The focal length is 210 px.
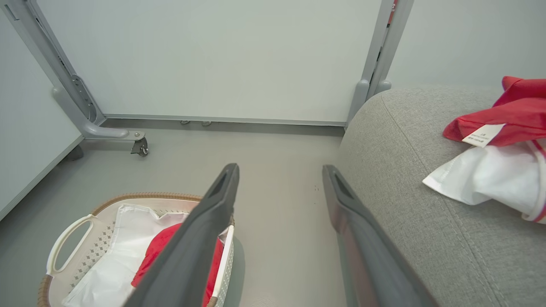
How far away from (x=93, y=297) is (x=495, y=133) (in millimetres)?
628

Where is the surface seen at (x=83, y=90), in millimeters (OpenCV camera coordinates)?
(-663, -220, 714)

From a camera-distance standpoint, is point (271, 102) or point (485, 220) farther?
point (271, 102)

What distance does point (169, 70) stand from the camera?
26.07 inches

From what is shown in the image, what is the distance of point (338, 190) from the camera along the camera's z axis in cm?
9.0

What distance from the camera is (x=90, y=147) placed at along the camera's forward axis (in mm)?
774

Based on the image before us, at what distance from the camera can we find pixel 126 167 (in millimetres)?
699

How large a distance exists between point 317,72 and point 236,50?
0.25m

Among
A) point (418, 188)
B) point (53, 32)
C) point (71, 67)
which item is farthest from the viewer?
point (71, 67)

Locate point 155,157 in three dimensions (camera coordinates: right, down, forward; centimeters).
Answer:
(-41.0, 1.6, 73.2)

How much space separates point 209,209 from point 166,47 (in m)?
0.69

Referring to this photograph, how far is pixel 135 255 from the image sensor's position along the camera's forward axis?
436 mm

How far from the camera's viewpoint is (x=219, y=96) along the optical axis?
2.337 feet

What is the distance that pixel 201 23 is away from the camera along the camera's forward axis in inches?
22.30

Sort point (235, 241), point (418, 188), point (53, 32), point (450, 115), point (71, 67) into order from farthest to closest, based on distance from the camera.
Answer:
point (71, 67) → point (53, 32) → point (235, 241) → point (450, 115) → point (418, 188)

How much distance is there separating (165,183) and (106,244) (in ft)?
0.78

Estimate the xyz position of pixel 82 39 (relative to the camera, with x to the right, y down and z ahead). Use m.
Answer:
(-0.574, -0.343, 0.608)

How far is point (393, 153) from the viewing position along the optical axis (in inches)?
11.82

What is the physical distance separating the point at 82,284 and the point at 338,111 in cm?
77.8

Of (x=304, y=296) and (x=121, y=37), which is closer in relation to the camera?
(x=304, y=296)

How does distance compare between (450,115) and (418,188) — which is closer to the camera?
(418,188)

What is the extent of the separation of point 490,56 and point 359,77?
1.207 feet

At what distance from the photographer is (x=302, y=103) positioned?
27.97 inches
